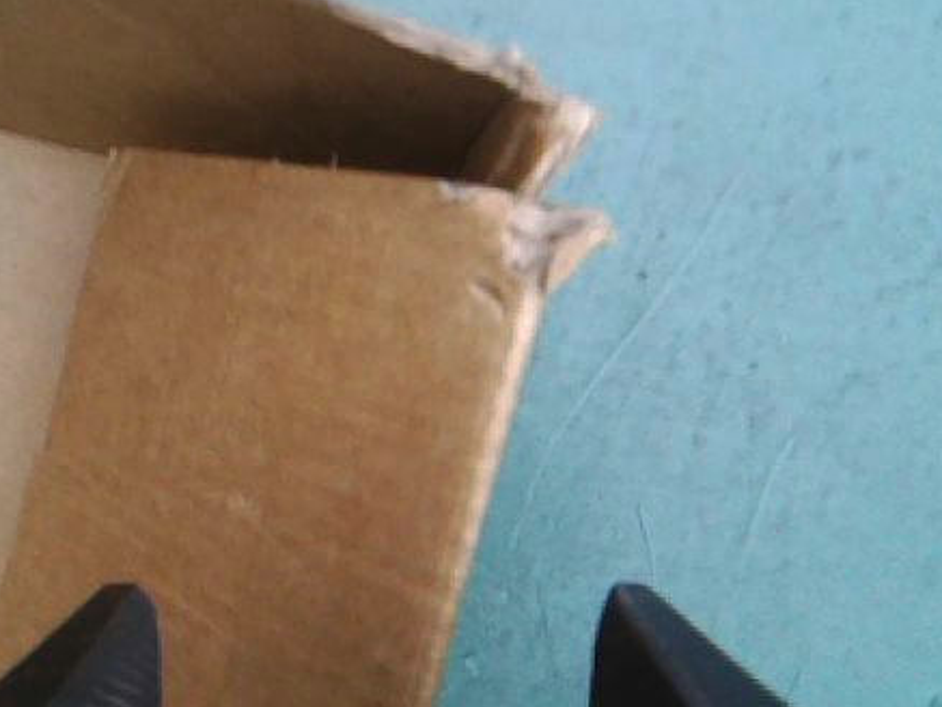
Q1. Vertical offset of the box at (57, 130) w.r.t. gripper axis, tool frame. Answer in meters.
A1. up 0.045 m

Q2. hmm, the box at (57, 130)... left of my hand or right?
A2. left

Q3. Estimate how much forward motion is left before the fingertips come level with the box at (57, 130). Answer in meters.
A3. around 0.110 m

